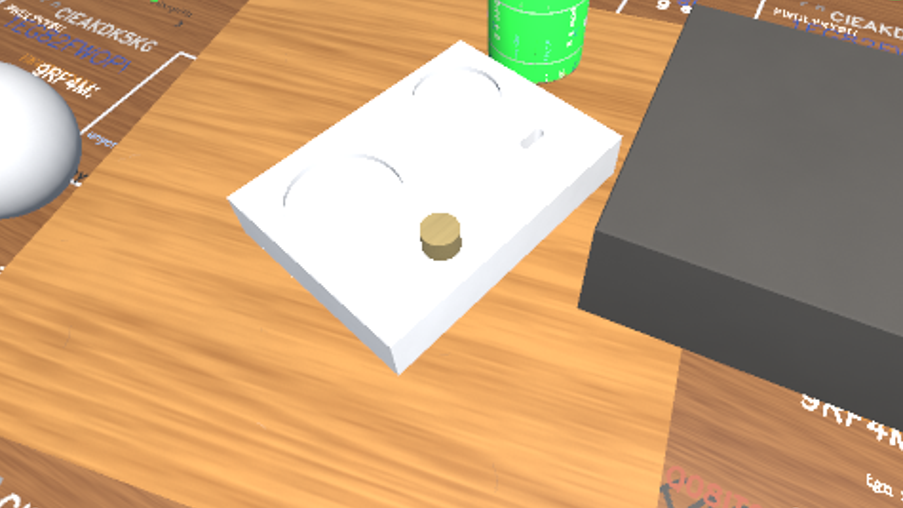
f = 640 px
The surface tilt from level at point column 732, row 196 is 0 degrees.
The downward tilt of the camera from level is 56 degrees.
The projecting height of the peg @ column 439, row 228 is 1.1 centimetres.
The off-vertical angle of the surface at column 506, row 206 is 90 degrees.
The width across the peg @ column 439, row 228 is 1.6 centimetres.
